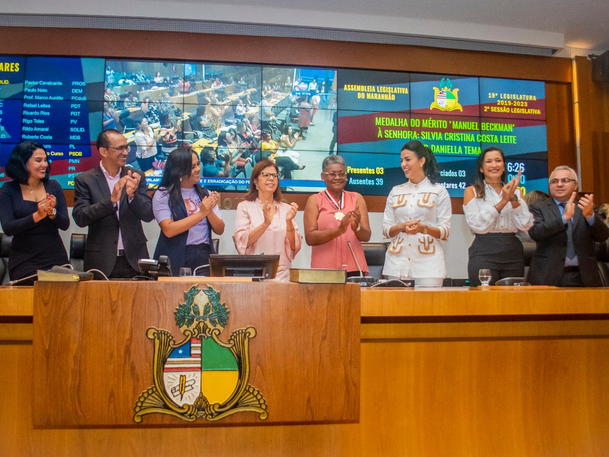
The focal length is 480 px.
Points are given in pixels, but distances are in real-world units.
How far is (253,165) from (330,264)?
1.99 meters

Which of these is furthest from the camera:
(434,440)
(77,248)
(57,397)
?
(77,248)

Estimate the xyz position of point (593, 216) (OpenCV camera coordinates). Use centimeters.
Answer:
(160, -7, 271)

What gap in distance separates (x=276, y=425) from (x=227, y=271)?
533mm

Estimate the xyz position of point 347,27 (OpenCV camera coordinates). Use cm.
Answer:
(43, -203, 487)

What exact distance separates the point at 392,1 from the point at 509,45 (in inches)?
59.7

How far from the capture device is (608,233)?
275cm

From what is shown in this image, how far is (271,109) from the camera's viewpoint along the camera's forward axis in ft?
15.3

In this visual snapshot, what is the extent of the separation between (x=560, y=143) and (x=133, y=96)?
14.7ft

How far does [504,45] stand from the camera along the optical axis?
207 inches

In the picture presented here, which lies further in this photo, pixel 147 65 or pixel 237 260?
pixel 147 65

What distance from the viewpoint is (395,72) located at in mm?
4958

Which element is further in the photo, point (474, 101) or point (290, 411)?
point (474, 101)

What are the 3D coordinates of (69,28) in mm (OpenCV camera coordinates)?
(-2226, -1895, 4481)

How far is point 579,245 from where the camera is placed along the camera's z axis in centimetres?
274

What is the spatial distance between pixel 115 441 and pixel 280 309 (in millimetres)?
592

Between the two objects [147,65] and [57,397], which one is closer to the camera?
[57,397]

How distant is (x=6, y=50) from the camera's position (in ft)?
14.4

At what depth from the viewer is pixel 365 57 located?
4905 mm

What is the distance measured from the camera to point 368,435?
4.75 ft

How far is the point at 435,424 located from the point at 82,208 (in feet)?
6.88

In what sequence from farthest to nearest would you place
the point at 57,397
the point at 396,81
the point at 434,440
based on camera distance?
the point at 396,81 > the point at 434,440 > the point at 57,397

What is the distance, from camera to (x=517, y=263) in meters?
2.75
